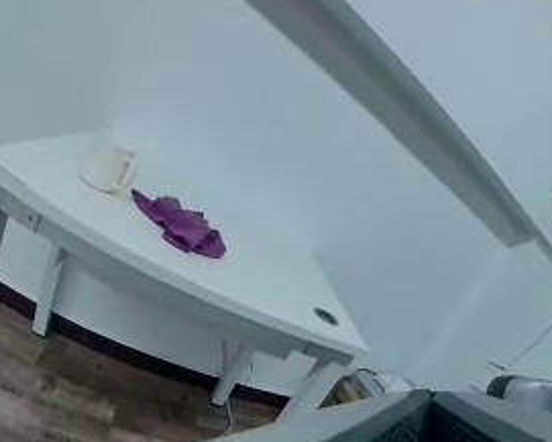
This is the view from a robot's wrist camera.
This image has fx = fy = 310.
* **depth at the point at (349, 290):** 124.3 centimeters
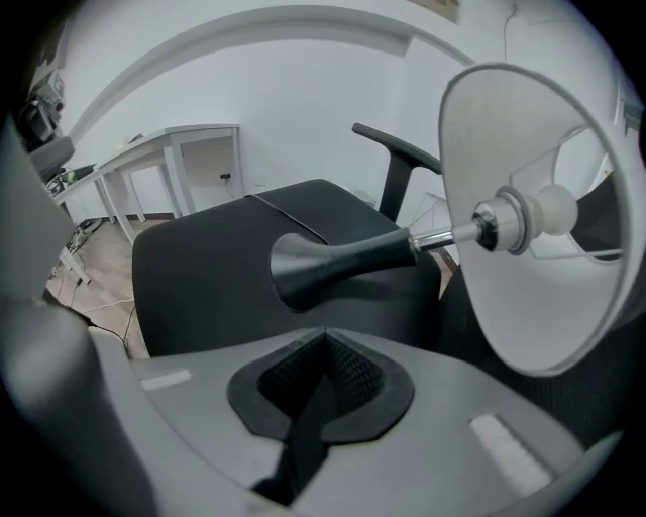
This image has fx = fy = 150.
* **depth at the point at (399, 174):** 31.8 centimeters
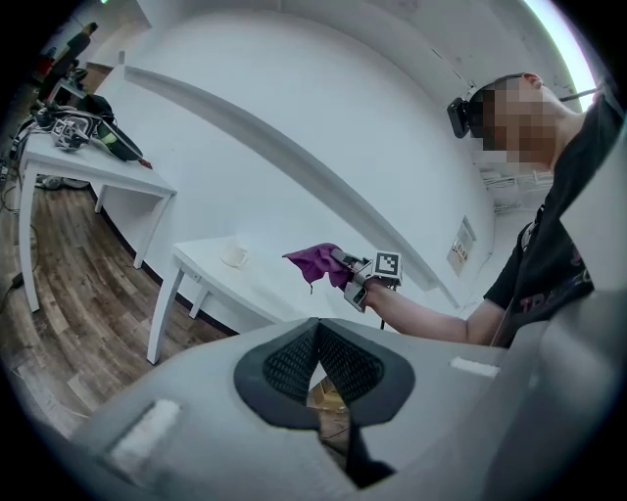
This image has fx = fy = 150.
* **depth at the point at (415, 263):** 121.6 centimeters
